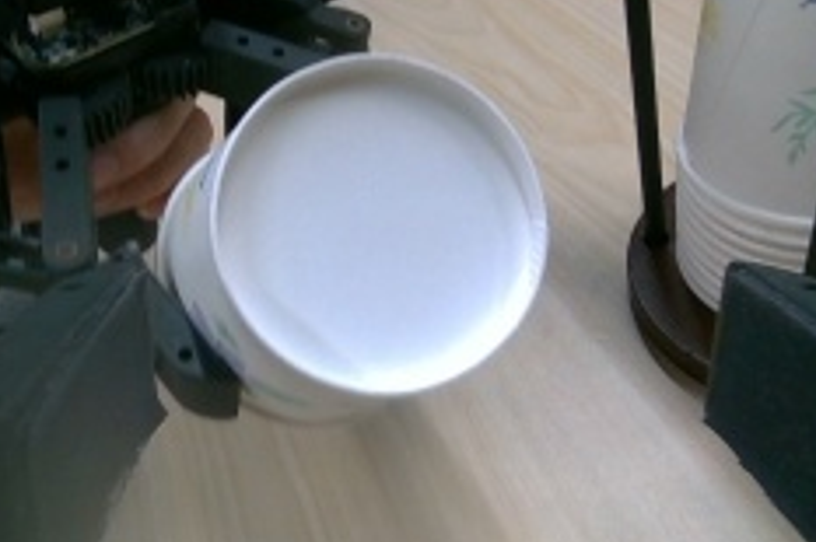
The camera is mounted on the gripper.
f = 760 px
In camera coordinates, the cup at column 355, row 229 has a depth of 11.8 centimeters.
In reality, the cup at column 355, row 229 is 6.7 centimeters wide.
